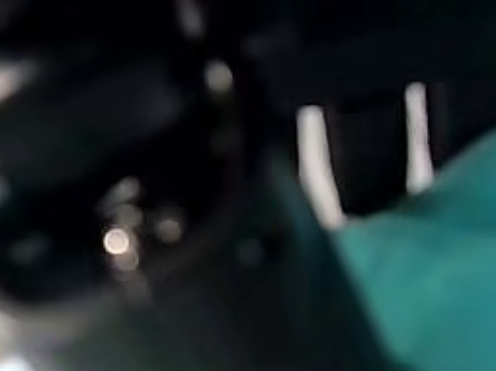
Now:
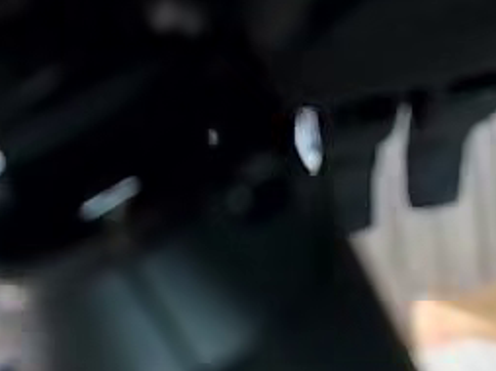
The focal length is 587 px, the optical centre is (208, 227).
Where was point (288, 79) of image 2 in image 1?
on the gripper
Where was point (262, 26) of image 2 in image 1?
on the gripper
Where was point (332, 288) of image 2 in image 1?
on the gripper
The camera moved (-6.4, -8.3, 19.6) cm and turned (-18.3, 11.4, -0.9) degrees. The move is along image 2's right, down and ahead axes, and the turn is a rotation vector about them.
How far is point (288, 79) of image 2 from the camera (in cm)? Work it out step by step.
Match in image 1: it moves with the camera, so can't triangulate
Estimated depth ~ 7.0 cm
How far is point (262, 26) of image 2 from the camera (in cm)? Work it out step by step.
Match in image 1: it moves with the camera, so can't triangulate
Estimated depth ~ 6.1 cm
